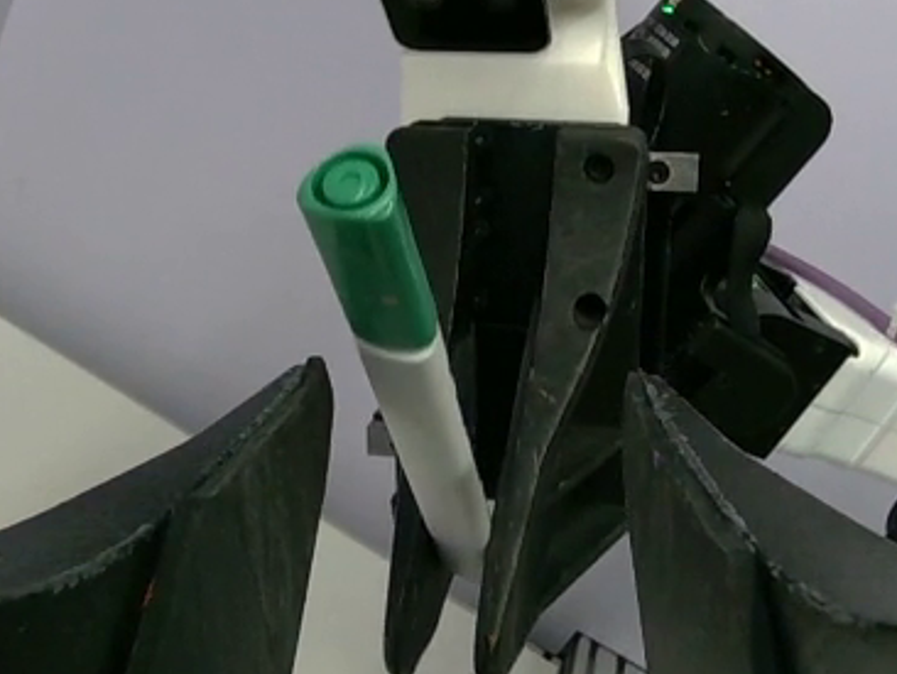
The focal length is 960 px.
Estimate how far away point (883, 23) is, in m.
0.703
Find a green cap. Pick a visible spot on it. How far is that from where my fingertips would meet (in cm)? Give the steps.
Where the fingertips would meet: pixel (475, 390), depth ≈ 14.9 cm
Green cap: pixel (351, 202), depth ≈ 11.2 cm
Ahead = object depth − fingertip depth = 11.2 − 14.9 = -3.7 cm
Right of the fingertips ≈ -1.3 cm
Down from the fingertips ≈ -2.6 cm
Straight-line distance = √(ahead² + right² + down²) = √((-3.7)² + (-1.3)² + (-2.6)²) = 4.7 cm
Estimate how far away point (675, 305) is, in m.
0.326
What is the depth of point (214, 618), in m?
0.094
